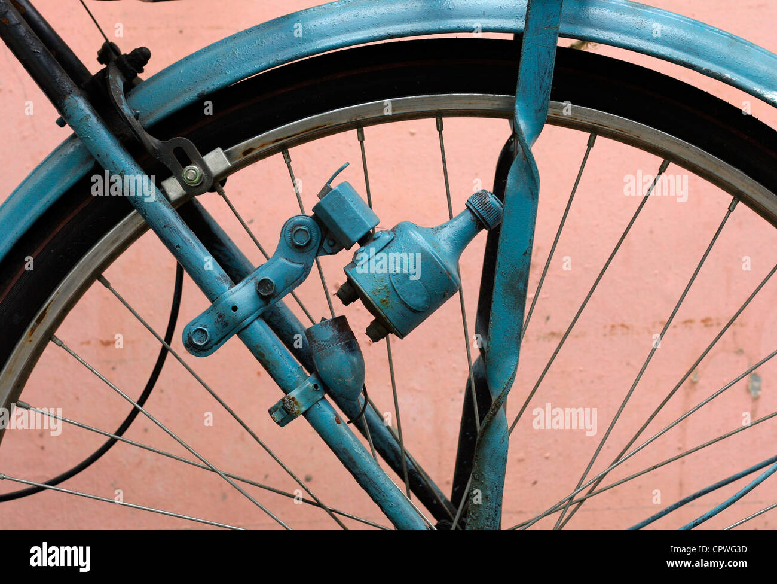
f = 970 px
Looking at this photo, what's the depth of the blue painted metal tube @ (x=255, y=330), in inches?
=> Roughly 20.2 in
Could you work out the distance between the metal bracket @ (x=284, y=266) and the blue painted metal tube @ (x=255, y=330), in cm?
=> Roughly 3.7 cm
